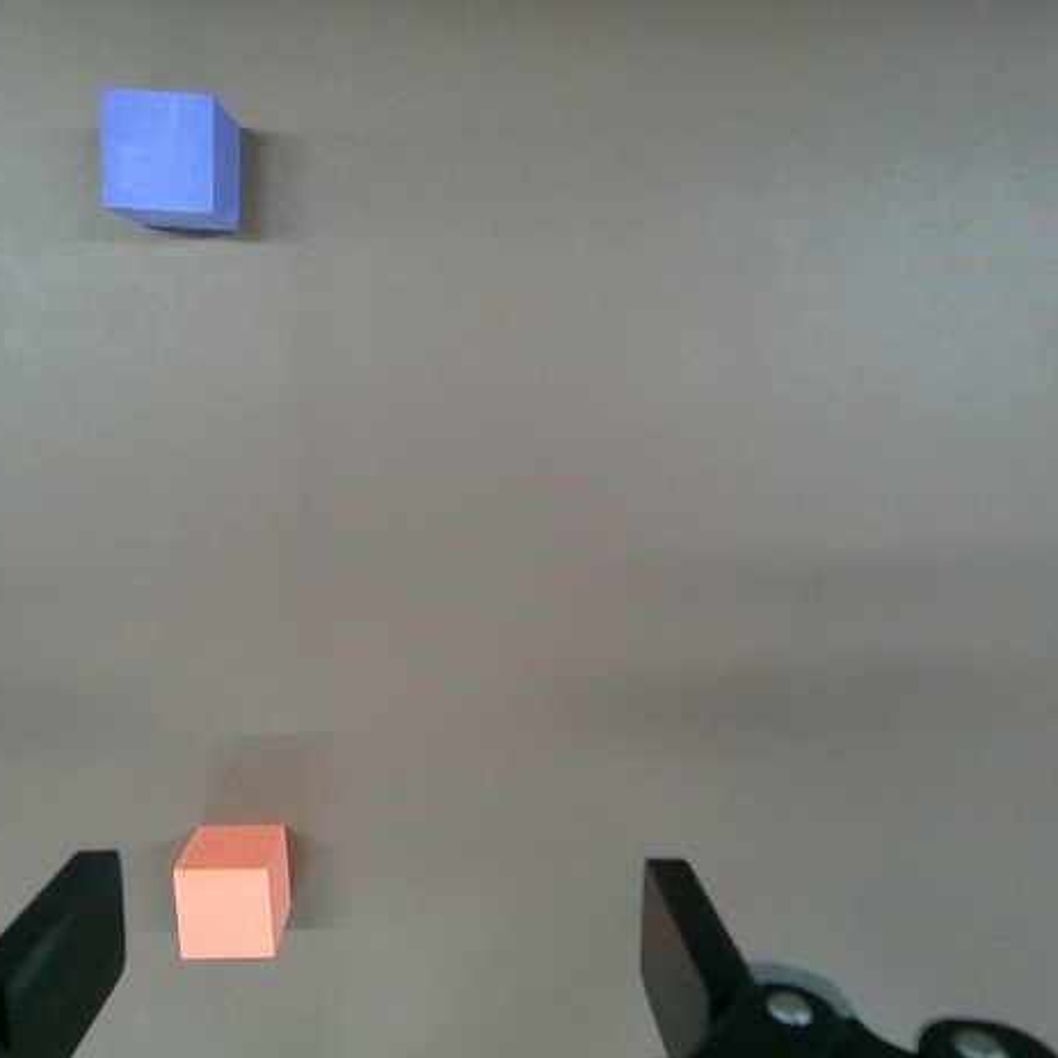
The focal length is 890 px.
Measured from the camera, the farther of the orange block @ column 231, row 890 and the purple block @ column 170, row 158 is the orange block.
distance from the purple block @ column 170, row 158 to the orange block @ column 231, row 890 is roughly 43.1 centimeters
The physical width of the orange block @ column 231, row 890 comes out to 7.6 centimeters.
